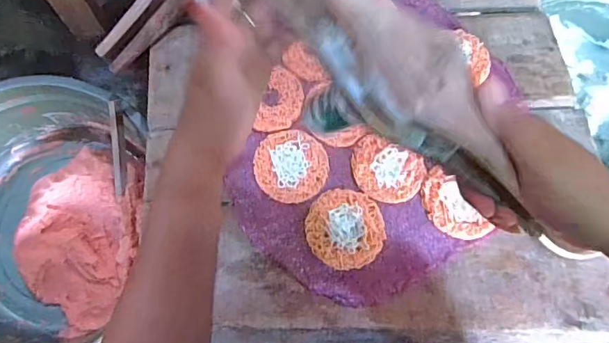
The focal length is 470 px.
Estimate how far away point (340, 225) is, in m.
0.486
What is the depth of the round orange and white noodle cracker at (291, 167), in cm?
51.7
